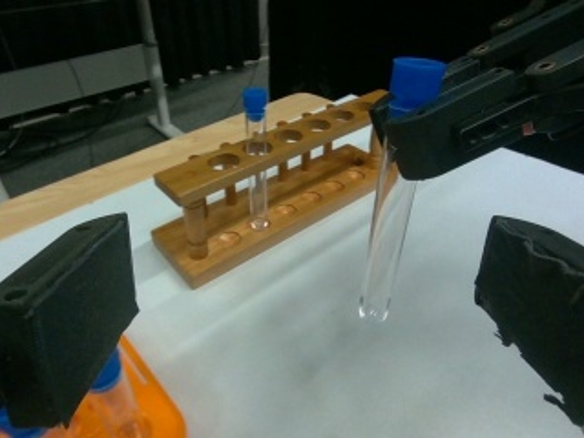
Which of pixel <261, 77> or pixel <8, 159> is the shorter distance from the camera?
Pixel <8, 159> is the nearer one.
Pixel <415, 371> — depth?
Maybe 0.249 metres.
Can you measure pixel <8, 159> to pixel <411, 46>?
They're about 1.636 metres apart.
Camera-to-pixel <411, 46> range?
Pixel <411, 46> sits about 1.079 metres away.
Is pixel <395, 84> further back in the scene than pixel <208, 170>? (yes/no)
No.
